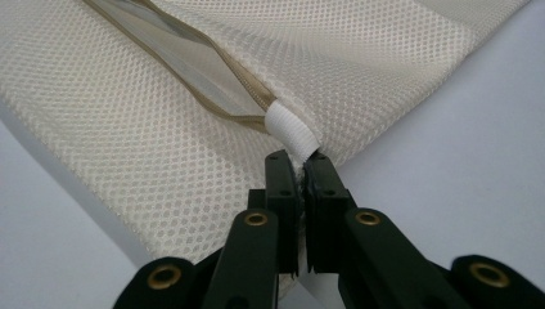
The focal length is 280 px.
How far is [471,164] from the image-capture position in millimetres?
157

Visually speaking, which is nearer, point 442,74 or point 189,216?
point 189,216

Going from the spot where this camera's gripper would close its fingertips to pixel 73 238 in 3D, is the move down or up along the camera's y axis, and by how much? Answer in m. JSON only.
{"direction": "down", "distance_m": 0.030}

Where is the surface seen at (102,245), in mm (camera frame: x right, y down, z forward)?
(-74, 40, 121)

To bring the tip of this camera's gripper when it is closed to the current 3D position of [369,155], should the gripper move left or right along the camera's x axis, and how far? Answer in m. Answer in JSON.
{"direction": "right", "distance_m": 0.045}

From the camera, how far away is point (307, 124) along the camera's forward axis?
0.11m

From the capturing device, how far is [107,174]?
11.9 cm

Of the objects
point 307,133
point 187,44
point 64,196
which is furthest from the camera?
point 187,44

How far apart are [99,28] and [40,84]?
5.4cm

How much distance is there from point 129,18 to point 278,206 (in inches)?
7.40

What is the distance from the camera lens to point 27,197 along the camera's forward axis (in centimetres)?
13.0

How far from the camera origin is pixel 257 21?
0.656 feet

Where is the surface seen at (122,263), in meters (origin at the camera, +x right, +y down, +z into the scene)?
(-0.063, 0.046, 0.117)

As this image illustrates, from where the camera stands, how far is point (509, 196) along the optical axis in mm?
148

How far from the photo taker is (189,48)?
17.4cm

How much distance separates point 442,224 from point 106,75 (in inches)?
8.12

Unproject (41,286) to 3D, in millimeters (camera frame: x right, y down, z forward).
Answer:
(-92, 53, 111)

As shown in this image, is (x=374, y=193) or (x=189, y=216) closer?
(x=189, y=216)

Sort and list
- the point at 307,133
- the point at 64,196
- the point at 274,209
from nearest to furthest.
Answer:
the point at 274,209 < the point at 307,133 < the point at 64,196

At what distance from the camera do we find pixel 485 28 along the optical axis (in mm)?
218

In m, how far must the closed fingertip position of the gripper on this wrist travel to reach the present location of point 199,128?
0.06

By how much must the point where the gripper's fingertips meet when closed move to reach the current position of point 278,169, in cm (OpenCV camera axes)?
(-0.7, -0.2, -2.3)

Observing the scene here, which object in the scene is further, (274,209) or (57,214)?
(57,214)

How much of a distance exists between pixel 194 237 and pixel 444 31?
0.21m

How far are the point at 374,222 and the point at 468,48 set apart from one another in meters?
0.19

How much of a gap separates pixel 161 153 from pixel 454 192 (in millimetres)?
152

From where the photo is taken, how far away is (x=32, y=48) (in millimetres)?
174
